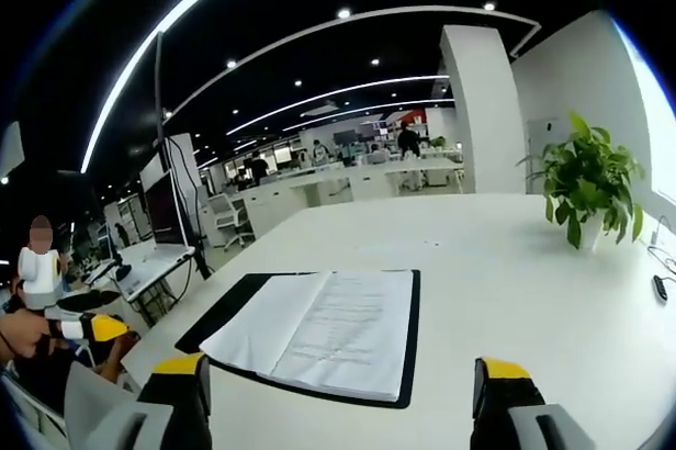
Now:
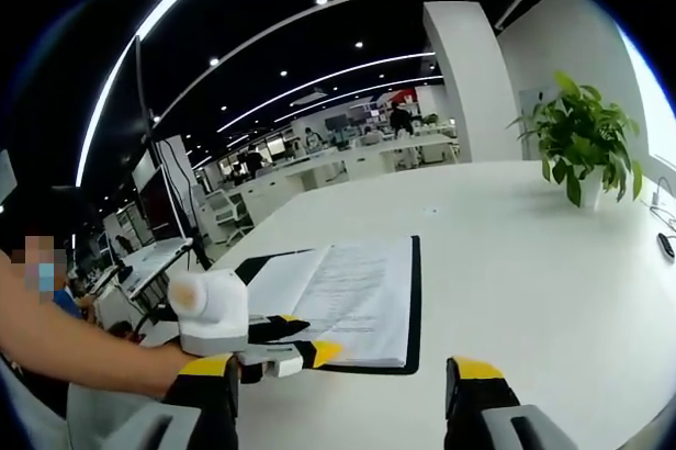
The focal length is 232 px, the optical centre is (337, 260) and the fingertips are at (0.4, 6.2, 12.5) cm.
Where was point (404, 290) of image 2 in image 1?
[401, 325]
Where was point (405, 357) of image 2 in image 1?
[398, 392]
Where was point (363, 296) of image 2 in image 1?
[361, 329]
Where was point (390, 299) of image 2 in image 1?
[387, 333]
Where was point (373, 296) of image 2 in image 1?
[371, 330]
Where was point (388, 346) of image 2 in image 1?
[383, 381]
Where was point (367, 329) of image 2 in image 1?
[363, 362]
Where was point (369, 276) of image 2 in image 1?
[368, 308]
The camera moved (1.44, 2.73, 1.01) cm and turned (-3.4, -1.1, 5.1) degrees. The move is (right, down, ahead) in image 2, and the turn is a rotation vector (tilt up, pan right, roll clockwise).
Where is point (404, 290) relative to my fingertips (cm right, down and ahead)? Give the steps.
In image 1: (401, 325)
Lens distortion: too large to triangulate
Estimated depth ≈ 33.2 cm
Right of the camera ≈ 9.9 cm
Down from the camera ≈ 4.4 cm
Offset = (right, down, depth) - fingertips = (9.9, 4.4, 33.2) - (0.4, 6.2, 12.5) = (9.5, -1.8, 20.7) cm
If I closed now, would that point be between the fingertips? no
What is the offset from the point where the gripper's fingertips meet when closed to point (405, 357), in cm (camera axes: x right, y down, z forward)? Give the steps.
In image 1: (398, 392)
Lens distortion: too large to triangulate
Estimated depth ≈ 23.9 cm
Right of the camera ≈ 7.7 cm
Down from the camera ≈ 11.0 cm
Offset = (right, down, depth) - fingertips = (7.7, 11.0, 23.9) - (0.4, 6.2, 12.5) = (7.3, 4.8, 11.4) cm
If I closed now, would that point be between the fingertips? no
